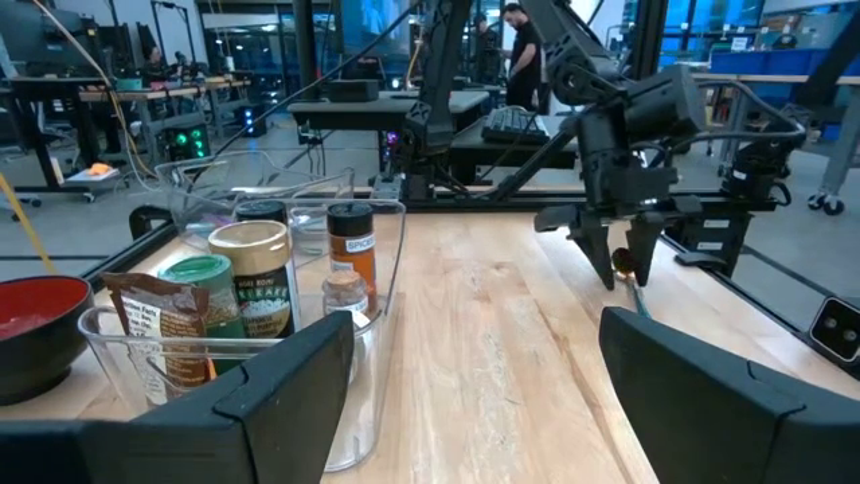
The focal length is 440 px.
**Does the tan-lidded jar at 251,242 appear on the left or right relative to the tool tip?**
Left

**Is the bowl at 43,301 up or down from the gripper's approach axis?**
Down

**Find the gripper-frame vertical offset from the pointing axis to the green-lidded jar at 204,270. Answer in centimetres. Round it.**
Down: 6 centimetres

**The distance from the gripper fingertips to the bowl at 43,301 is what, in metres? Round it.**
About 0.43 metres

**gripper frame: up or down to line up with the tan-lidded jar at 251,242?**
Down

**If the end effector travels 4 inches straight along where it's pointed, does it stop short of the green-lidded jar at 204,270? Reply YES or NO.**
YES

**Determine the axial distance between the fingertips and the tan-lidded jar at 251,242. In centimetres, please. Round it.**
About 22 centimetres

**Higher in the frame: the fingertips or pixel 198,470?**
The fingertips

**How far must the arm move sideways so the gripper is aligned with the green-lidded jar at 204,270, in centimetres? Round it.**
Left: 16 centimetres

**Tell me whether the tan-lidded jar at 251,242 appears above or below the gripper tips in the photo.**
Above

